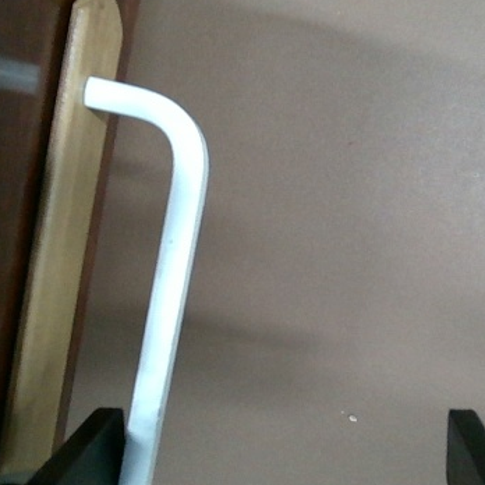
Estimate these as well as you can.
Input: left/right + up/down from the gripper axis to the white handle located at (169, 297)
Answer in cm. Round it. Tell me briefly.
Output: Correction is 3 cm left and 5 cm up.
